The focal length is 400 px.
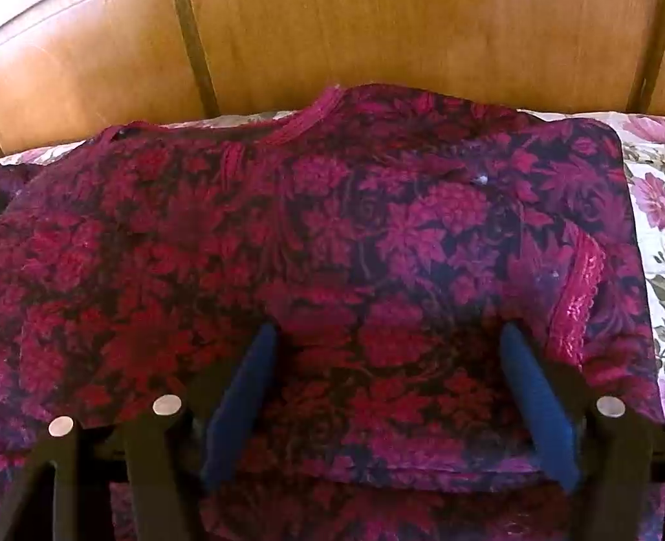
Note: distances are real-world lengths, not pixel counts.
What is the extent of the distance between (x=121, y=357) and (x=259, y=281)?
5.8cm

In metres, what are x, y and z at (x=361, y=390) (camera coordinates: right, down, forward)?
(0.007, 0.034, 0.107)

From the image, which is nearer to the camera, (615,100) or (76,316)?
(76,316)

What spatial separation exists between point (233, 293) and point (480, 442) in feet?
0.302

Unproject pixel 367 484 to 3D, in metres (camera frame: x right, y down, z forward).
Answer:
(0.007, 0.056, 0.093)

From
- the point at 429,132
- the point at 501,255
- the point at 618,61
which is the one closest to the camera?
the point at 501,255

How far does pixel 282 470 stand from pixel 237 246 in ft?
0.259

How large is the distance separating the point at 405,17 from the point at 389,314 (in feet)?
0.782

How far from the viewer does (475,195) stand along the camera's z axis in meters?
0.119

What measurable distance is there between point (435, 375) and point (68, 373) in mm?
128

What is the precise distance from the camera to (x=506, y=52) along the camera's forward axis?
9.90 inches

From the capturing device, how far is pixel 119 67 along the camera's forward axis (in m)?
0.305

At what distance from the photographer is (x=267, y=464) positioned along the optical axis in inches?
3.88

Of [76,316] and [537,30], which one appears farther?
[537,30]

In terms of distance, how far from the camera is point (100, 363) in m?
0.122

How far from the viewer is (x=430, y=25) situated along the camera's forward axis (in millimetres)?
248

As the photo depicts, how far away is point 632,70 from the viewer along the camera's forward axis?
0.227m

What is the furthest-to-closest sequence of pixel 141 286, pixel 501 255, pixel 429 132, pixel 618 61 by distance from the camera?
pixel 618 61 → pixel 429 132 → pixel 141 286 → pixel 501 255

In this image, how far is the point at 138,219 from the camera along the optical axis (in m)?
0.155

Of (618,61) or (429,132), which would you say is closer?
(429,132)

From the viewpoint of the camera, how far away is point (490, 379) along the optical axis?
103mm

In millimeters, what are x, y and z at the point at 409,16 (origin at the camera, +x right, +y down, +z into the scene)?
(52, -187, 246)

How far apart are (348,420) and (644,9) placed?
13.72 inches
